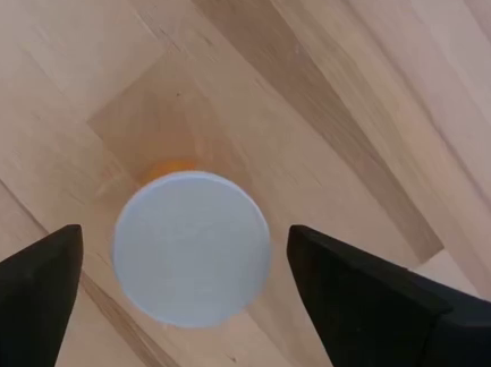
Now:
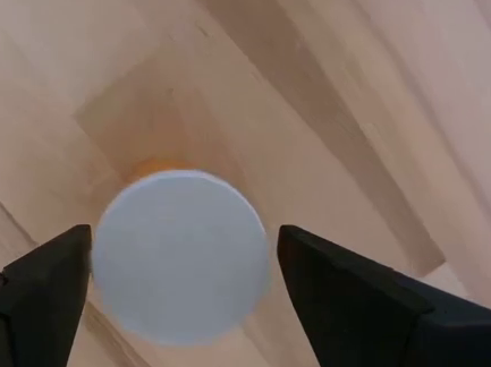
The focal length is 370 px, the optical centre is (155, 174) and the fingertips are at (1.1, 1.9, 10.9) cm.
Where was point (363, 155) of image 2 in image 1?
[363, 152]
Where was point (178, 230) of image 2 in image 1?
[189, 227]
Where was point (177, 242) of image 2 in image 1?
[188, 238]
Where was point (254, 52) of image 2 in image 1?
[255, 57]
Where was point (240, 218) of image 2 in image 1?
[245, 215]
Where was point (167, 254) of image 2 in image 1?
[179, 248]
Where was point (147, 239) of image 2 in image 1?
[163, 236]
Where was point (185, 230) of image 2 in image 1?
[195, 227]
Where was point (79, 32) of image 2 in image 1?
[89, 43]
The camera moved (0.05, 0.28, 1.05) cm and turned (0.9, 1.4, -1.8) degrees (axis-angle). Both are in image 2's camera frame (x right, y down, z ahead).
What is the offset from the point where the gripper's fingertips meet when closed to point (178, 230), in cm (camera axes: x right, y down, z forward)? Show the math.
Match in image 1: (189, 227)
Lens distortion: small
With the camera's turn undone = (189, 227) rotated by (-0.9, -1.4, 1.8) degrees = (178, 234)
Shift in y = 234 − 230 = 4 px, too small to triangulate
Estimated depth ≈ 8.9 cm
Right of the camera = (x − centre x) × depth / focal length = (178 − 155) × 8.9 / 370 = 0.6 cm
Down from the camera = (y − centre y) × depth / focal length = (230 − 174) × 8.9 / 370 = 1.3 cm
Offset = (right, down, depth) − fingertips = (0.6, 1.3, 8.9) − (1.1, 1.9, 10.9) = (-0.5, -0.6, -2.0) cm
If I closed now, would that point be between the fingertips? maybe
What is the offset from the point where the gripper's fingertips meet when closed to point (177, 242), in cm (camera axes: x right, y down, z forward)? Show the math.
Match in image 1: (188, 238)
Lens distortion: small
With the camera's turn undone = (188, 238) rotated by (-0.9, -1.4, 1.8) degrees = (177, 245)
Shift in y = 245 − 242 = 3 px, too small to triangulate
Estimated depth ≈ 9.0 cm
Right of the camera = (x − centre x) × depth / focal length = (177 − 155) × 9.0 / 370 = 0.5 cm
Down from the camera = (y − centre y) × depth / focal length = (242 − 174) × 9.0 / 370 = 1.7 cm
Offset = (right, down, depth) − fingertips = (0.5, 1.7, 9.0) − (1.1, 1.9, 10.9) = (-0.6, -0.2, -1.9) cm
If I closed now, would that point be between the fingertips? yes
